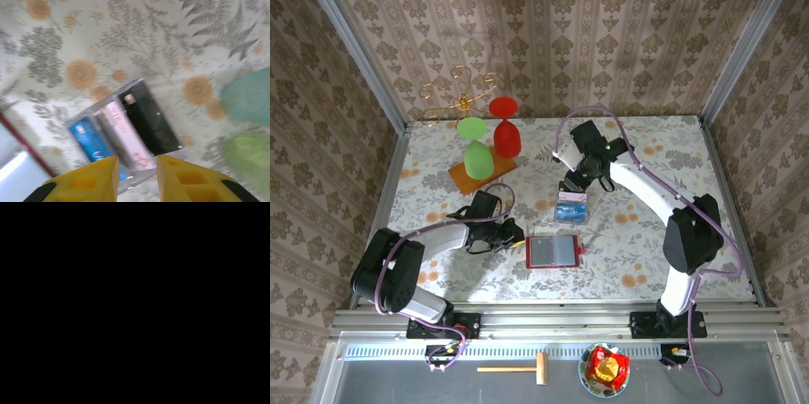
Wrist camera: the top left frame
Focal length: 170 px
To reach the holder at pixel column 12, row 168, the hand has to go left.
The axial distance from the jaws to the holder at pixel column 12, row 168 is 84 mm.
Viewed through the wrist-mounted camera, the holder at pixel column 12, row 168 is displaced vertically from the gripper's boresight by 96 mm down.
